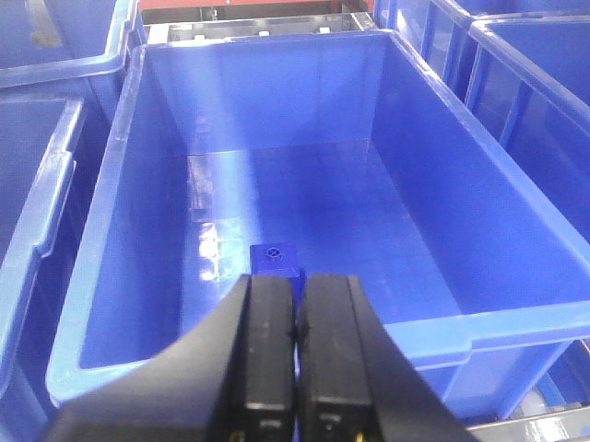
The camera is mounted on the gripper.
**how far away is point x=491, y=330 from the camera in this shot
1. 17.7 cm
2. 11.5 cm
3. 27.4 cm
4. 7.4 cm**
3.

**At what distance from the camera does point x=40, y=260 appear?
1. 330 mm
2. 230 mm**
1.

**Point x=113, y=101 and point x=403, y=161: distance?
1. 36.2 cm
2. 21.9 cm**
1.

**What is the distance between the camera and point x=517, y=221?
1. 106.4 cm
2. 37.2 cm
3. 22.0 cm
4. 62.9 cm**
2.

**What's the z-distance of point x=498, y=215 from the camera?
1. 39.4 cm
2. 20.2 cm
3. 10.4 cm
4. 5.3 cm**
1.

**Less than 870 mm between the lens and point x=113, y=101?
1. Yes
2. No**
1.

